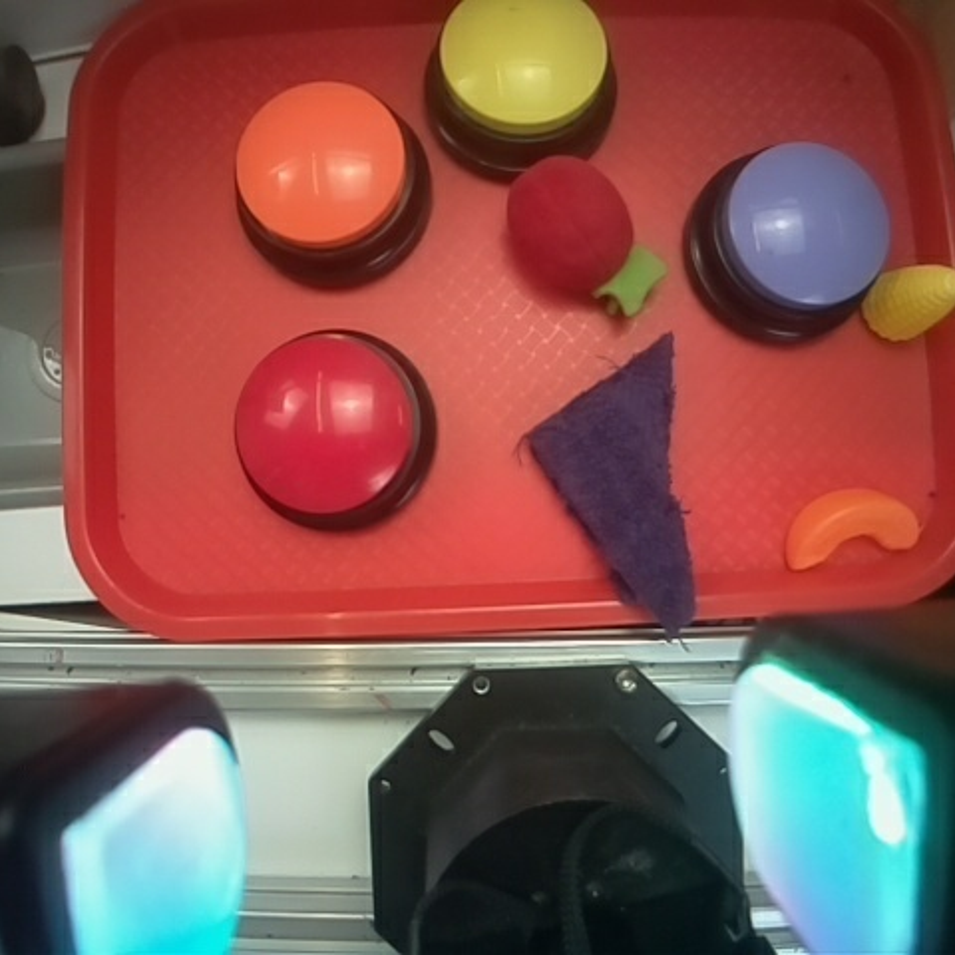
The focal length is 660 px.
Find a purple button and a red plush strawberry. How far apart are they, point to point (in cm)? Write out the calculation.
Purple button: pixel (800, 233), depth ≈ 26.2 cm
Red plush strawberry: pixel (570, 223), depth ≈ 25.8 cm
Difference across the image ≈ 9.5 cm
Depth difference = 26.2 - 25.8 = 0.4 cm
Total distance = √(difference across the image² + depth difference²) = √(9.5² + 0.4²) = 9.5 cm
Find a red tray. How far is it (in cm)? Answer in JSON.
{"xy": [130, 568], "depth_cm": 28.6}
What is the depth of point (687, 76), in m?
0.30
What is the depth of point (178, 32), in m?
0.29
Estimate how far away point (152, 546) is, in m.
0.29
